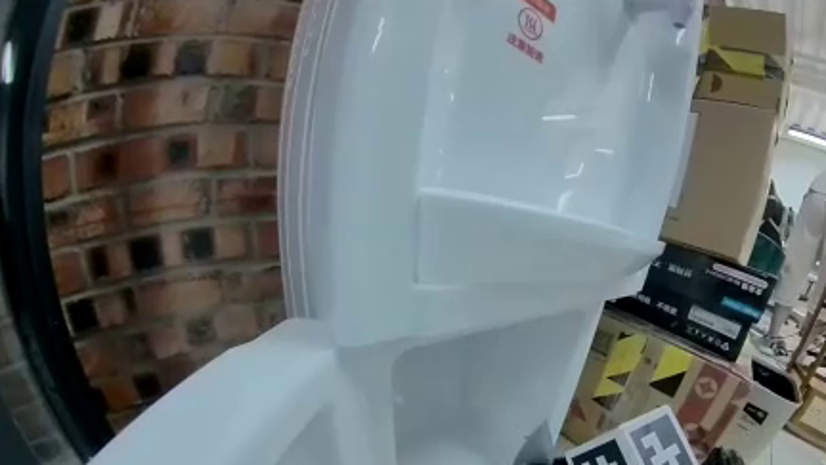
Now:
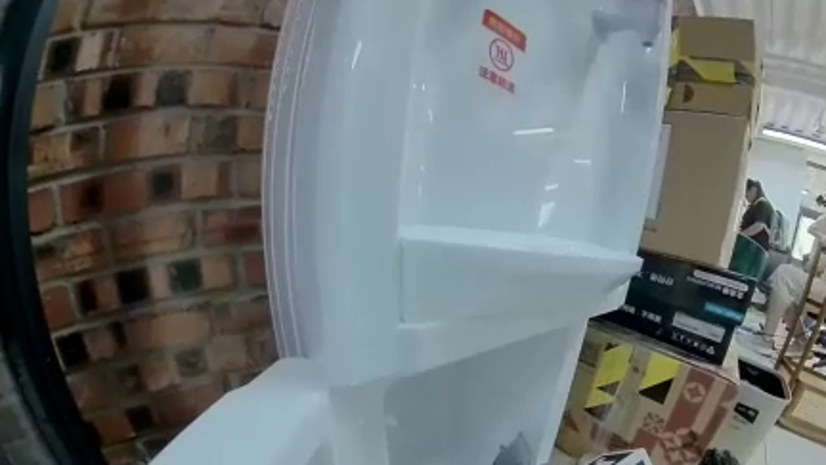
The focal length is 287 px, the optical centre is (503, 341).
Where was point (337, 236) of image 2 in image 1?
[354, 187]
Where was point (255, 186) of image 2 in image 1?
[271, 156]
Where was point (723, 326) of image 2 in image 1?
[740, 322]
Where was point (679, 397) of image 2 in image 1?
[690, 391]
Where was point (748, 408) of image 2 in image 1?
[758, 409]
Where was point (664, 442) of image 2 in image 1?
hidden
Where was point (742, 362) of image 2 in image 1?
[755, 362]
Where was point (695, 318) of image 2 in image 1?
[711, 312]
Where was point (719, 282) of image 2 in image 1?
[738, 277]
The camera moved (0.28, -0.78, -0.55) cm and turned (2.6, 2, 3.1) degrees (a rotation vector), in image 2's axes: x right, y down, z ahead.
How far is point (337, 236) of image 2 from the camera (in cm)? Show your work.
Match in image 1: (354, 187)
Lens distortion: too large to triangulate
Depth ~ 8.6 cm
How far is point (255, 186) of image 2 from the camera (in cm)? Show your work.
Match in image 1: (271, 156)
Lens distortion: too large to triangulate
Depth ~ 27.3 cm
